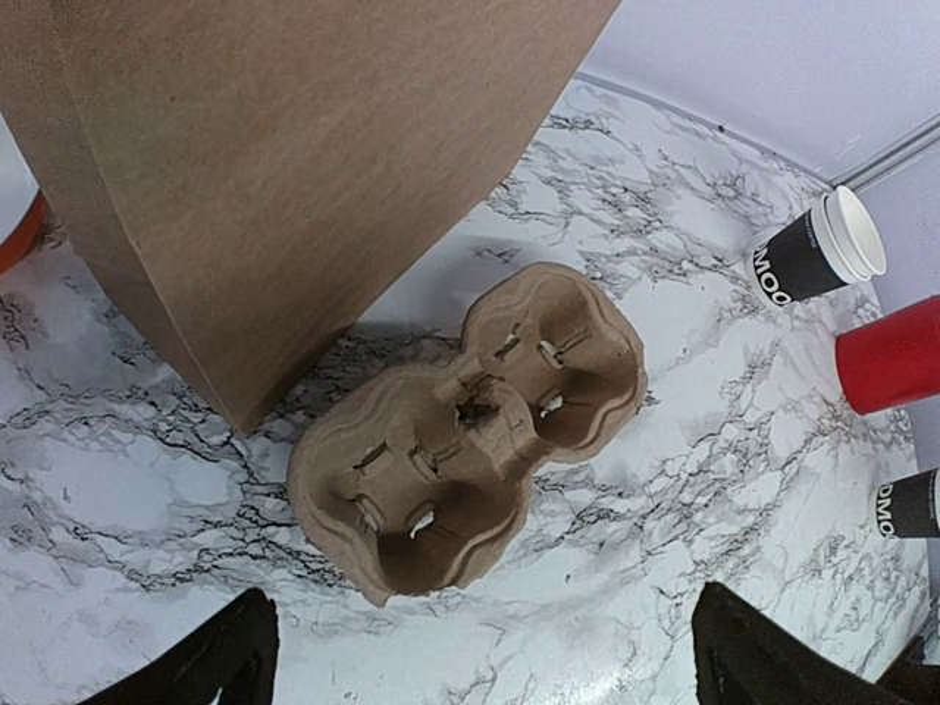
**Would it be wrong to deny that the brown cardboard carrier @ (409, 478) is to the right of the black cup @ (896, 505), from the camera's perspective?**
no

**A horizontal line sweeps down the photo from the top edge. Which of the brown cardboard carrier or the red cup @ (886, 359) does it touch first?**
the red cup

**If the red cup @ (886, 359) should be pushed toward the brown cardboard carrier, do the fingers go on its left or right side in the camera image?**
right

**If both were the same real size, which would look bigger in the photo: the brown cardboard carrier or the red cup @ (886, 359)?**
the brown cardboard carrier

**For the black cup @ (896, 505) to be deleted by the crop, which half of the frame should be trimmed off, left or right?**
right

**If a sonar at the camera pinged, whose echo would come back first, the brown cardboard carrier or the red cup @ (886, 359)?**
the brown cardboard carrier

